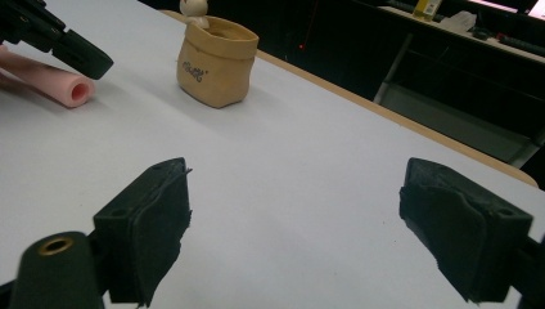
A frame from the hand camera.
[request] Planning a pinch grasp: is the tan sack-shaped cup narrower than the 5.7in finger gap? Write 1 for yes and 0 for no.
[reply] 1
[request] Need depth of the tan sack-shaped cup from the camera.
[reply] Looks like 10.9in.
